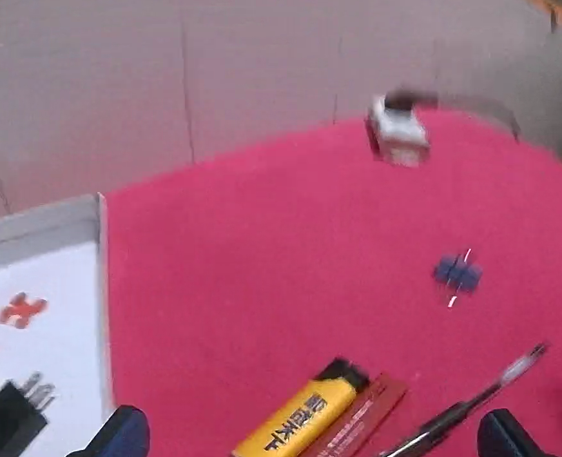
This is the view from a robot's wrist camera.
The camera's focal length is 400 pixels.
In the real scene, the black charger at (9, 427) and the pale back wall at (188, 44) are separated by 13.2 inches, point to point.
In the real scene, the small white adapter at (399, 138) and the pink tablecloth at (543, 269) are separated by 8.0 inches, point to point.
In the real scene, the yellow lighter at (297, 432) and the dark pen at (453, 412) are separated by 3.2 inches, point to point.
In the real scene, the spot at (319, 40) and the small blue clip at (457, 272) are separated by 12.1 inches, point to point.
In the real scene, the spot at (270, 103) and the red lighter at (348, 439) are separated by 14.2 inches, point to point.
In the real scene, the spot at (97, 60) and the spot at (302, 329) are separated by 11.1 inches, point to point.
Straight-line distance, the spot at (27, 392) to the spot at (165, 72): 11.3 inches.
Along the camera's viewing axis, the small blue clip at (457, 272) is 10.2 inches out.
